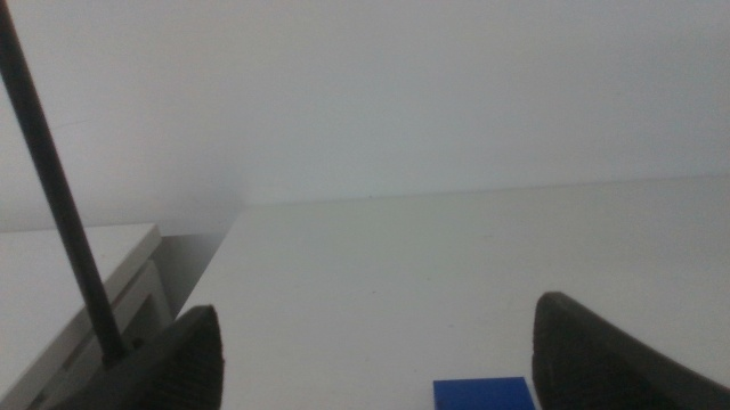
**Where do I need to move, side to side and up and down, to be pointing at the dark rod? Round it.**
Left by 24 cm, up by 2 cm.

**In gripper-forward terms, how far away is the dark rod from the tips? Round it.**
27 cm.

